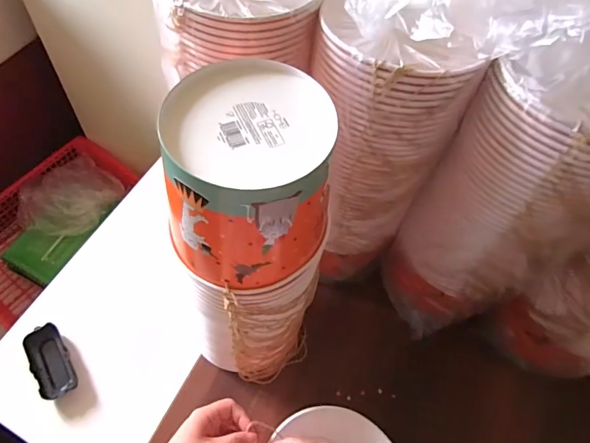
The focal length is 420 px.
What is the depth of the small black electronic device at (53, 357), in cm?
61.0
